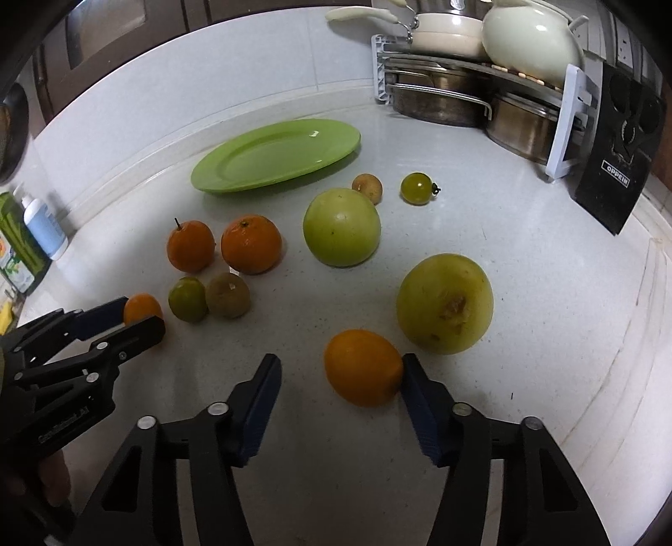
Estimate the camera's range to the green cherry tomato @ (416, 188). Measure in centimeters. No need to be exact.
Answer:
19 centimeters, roughly.
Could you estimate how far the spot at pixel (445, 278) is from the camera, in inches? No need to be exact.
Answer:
The depth is 4 inches.
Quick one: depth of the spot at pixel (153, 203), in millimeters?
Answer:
282 millimeters or so.
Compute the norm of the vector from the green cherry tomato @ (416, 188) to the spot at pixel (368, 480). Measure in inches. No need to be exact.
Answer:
Best guess: 8 inches.
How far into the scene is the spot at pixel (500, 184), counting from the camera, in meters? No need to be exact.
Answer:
Estimated at 0.23 meters.
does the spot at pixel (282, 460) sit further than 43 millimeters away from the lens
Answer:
yes
